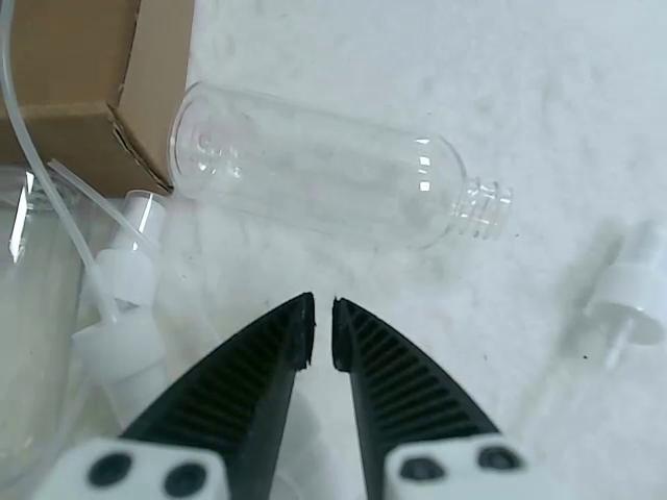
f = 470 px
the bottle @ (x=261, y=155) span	13.4cm
